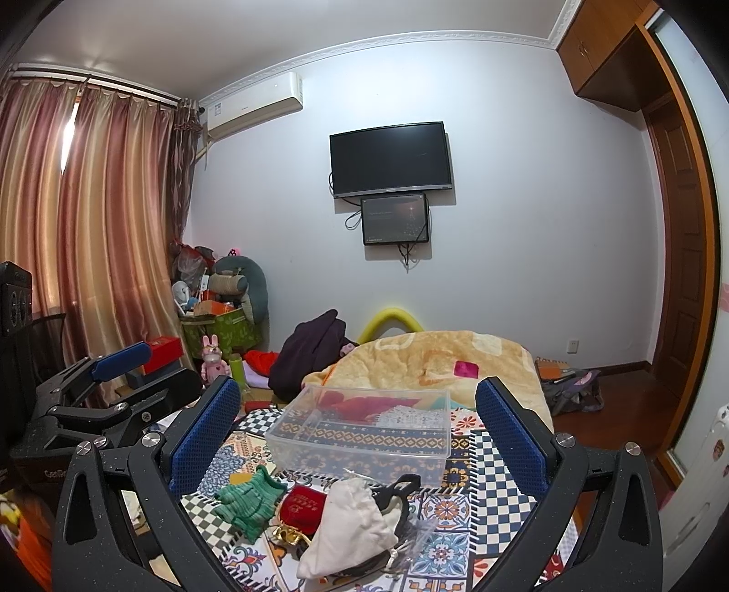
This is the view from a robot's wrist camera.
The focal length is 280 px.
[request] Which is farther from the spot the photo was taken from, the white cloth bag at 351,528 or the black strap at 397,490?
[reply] black strap
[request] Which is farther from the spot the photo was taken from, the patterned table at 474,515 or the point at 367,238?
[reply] point at 367,238
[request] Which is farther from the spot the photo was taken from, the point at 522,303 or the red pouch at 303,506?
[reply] point at 522,303
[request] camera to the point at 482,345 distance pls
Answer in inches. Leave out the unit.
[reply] 36.7
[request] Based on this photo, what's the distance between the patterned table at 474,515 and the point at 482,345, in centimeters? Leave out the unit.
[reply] 75.2
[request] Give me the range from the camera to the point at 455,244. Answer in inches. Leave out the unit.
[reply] 62.9
